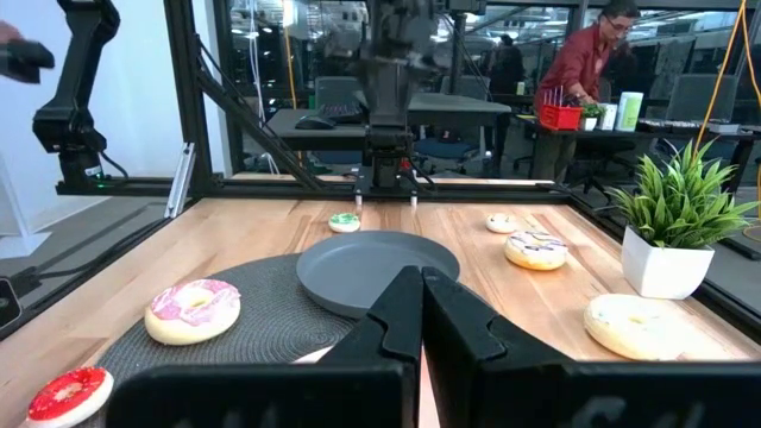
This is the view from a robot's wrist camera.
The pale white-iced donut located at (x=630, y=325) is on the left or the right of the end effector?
Right

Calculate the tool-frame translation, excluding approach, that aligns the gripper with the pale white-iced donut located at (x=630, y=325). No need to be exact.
9 inches to the right / 7 inches down

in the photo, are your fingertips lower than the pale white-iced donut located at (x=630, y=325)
No

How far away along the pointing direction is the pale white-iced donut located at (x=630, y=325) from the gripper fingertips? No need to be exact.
About 8 inches

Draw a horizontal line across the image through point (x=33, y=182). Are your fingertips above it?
No

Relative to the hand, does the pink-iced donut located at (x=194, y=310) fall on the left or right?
Left

